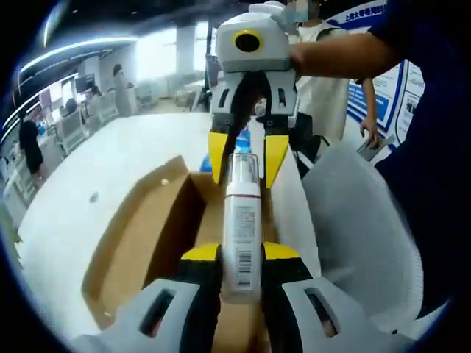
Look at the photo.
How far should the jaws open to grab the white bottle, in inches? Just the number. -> 1.1
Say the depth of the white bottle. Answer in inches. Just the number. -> 3.9
